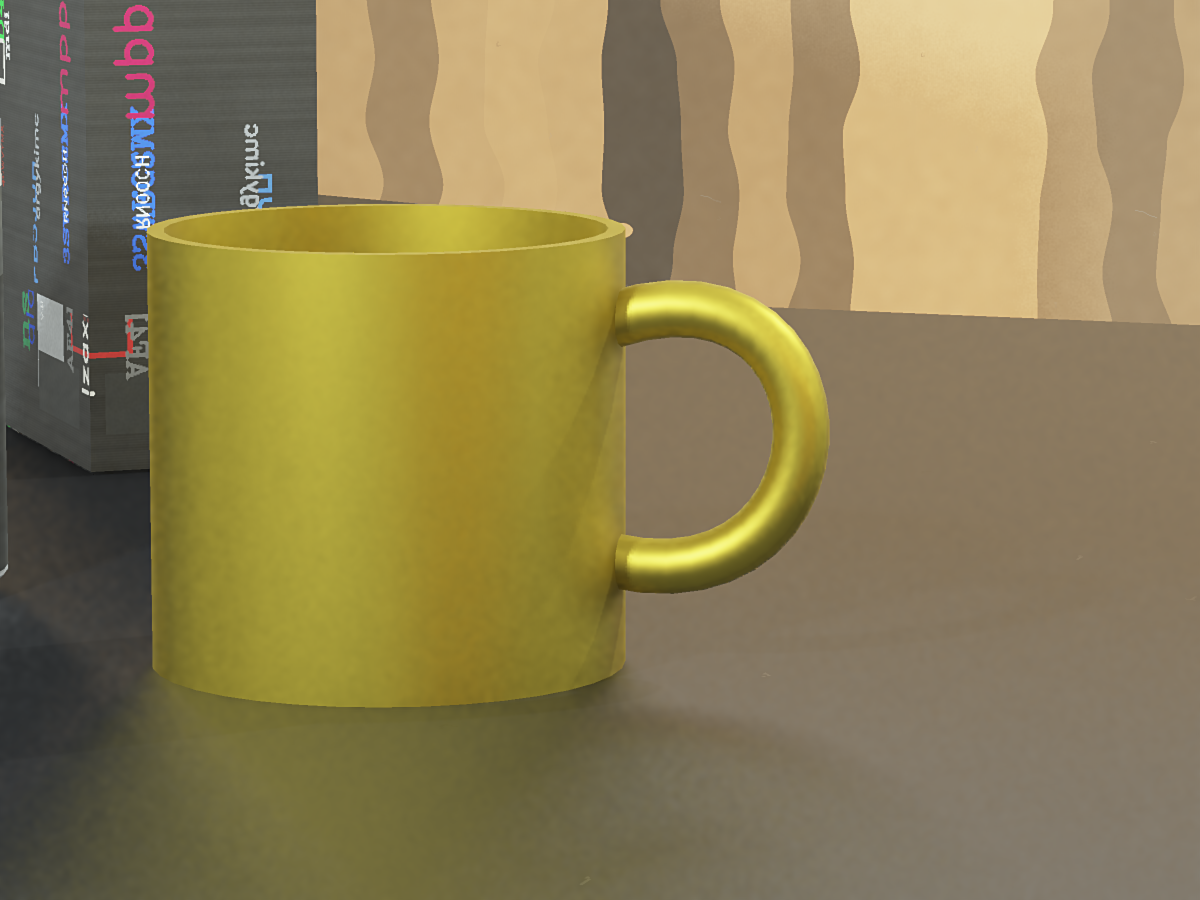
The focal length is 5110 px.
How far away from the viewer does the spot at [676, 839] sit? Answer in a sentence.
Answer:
The spot at [676, 839] sits about 0.771 m away.
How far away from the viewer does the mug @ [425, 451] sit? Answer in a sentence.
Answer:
The mug @ [425, 451] sits about 0.865 m away.
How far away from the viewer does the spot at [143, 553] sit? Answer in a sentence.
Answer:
The spot at [143, 553] sits about 1.024 m away.
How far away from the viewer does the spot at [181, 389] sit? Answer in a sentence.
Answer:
The spot at [181, 389] sits about 0.880 m away.
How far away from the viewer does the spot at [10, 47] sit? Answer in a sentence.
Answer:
The spot at [10, 47] sits about 1.172 m away.
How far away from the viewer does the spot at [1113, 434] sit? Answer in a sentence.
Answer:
The spot at [1113, 434] sits about 1.184 m away.
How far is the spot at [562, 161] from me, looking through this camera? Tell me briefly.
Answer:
1.797 m from the camera.
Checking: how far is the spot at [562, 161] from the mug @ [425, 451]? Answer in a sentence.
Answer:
The distance is about 0.938 m.
